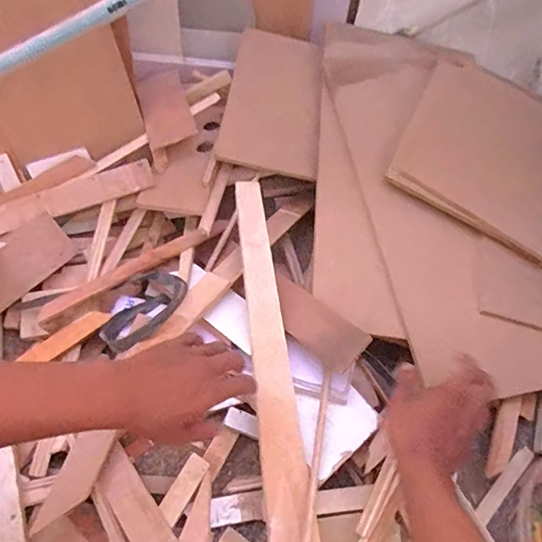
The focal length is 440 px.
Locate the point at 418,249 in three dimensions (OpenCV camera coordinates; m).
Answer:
(0.223, -0.032, 0.672)

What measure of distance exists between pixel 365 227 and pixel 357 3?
57.9 centimetres

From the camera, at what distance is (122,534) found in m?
0.528

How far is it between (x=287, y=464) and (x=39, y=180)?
57.0 centimetres

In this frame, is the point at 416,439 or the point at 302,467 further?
the point at 302,467

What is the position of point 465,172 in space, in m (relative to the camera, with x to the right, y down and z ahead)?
(0.329, -0.167, 0.753)

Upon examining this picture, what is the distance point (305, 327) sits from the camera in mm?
578

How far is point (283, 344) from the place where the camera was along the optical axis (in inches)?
22.82

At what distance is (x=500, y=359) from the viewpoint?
0.615 m

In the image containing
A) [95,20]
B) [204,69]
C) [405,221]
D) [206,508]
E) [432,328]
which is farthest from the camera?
[204,69]

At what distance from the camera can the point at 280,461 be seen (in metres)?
0.538

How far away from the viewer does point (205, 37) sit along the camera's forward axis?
0.880 meters

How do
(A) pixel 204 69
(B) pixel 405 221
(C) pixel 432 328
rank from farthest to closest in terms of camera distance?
1. (A) pixel 204 69
2. (B) pixel 405 221
3. (C) pixel 432 328

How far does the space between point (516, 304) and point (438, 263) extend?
0.126m

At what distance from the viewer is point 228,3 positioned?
0.841 metres

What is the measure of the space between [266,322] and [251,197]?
0.599ft

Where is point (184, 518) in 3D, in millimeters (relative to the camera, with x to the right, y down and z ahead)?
(-107, 305, 550)

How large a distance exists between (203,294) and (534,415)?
50.7 centimetres

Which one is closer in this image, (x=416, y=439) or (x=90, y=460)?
(x=416, y=439)

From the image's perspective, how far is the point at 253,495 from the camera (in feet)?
1.899

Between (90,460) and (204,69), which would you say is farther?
(204,69)

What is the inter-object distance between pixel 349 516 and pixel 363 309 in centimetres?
26.4

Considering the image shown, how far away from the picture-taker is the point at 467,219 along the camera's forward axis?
2.311 feet
